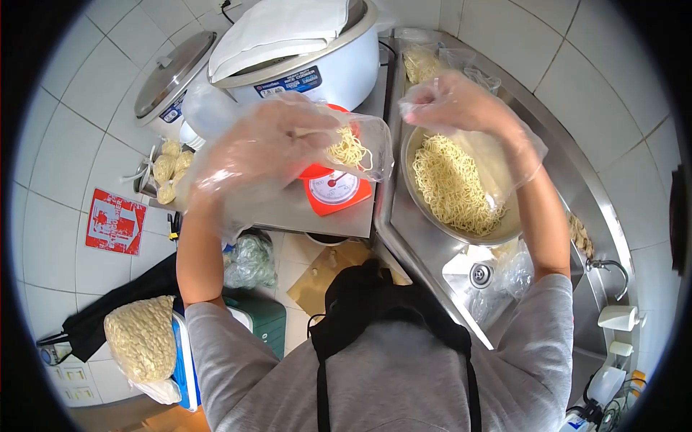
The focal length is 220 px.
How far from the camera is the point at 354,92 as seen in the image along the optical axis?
495 mm

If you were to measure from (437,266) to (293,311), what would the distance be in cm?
112.5

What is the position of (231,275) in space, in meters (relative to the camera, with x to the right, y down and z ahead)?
(-0.687, 0.312, 1.125)

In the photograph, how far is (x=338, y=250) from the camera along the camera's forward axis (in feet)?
4.529

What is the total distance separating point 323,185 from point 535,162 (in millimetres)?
402

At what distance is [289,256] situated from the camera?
4.659 ft

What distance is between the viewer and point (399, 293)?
418mm

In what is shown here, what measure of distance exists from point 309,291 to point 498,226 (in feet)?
3.917

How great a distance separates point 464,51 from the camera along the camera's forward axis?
1.462ft

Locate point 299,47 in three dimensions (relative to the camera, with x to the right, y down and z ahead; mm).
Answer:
(-88, -303, 288)

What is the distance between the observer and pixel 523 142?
6.21 inches

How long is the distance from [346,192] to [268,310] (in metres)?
1.070

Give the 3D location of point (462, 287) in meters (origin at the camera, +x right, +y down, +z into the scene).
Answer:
(0.476, 0.276, 0.815)

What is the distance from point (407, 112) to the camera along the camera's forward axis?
0.760ft

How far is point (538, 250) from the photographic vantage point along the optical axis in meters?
0.200

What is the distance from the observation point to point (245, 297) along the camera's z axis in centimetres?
122.7
